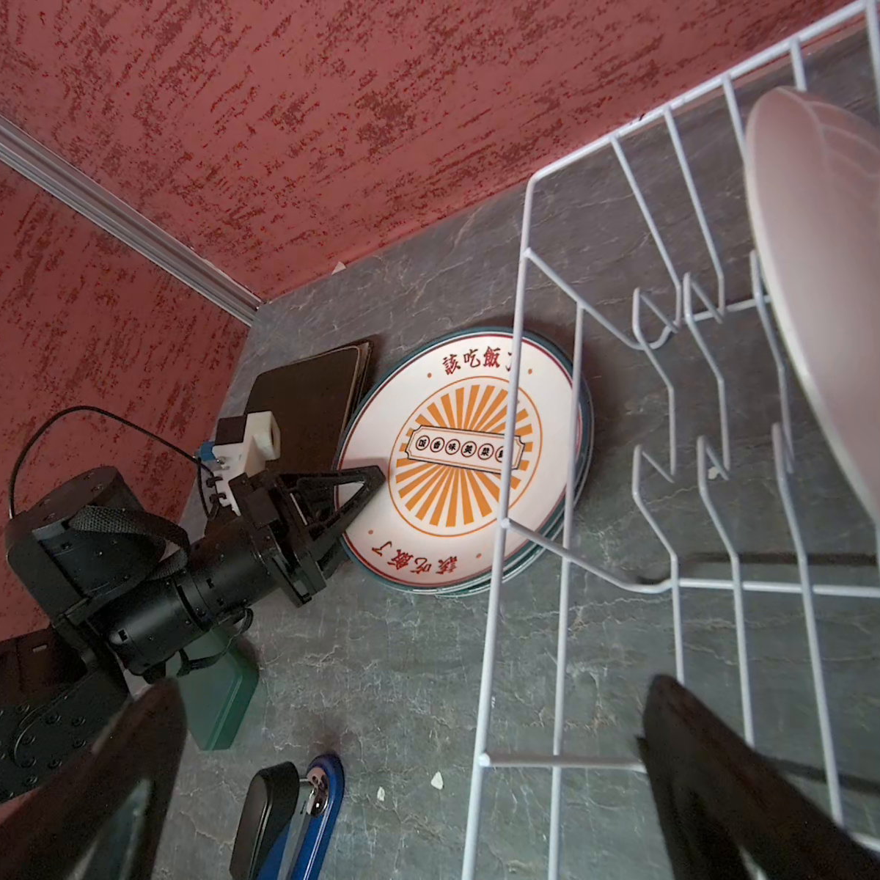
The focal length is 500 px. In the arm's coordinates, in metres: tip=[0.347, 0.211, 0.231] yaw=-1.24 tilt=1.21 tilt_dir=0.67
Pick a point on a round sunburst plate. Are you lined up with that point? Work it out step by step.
Round sunburst plate: pixel (431, 419)
Going straight down, the gripper lands at: (711, 759)
Error right in the picture ≈ -0.129 m
Error up in the picture ≈ 0.229 m
Picture right, in the arm's axes = (cos(yaw), sin(yaw)) = (cos(-1.24), sin(-1.24)) = (0.325, -0.946)
Picture up, in the arm's axes = (-sin(yaw), cos(yaw)) = (0.946, 0.325)
Move = error right × picture right + error up × picture up = -0.129 × (0.325, -0.946) + 0.229 × (0.946, 0.325) = (0.175, 0.196) m
New position = tip + move = (0.347, 0.211) + (0.175, 0.196) = (0.522, 0.407) m
Length of the move = √(0.175² + 0.196²) = 0.263 m
Lined up (within 0.02 m)? 0.263 ≥ 0.02, so no
